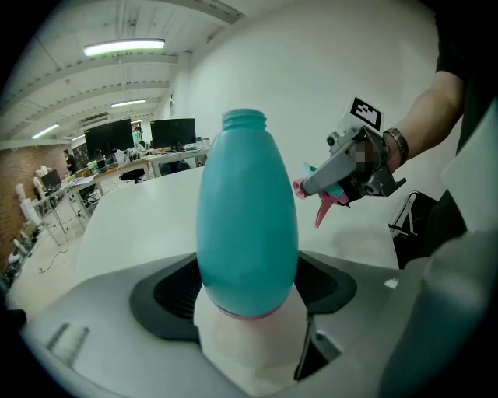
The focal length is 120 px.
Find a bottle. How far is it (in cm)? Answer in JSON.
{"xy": [246, 228], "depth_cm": 5.4}
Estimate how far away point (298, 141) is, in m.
0.918
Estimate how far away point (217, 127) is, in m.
1.528
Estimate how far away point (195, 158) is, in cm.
192.8
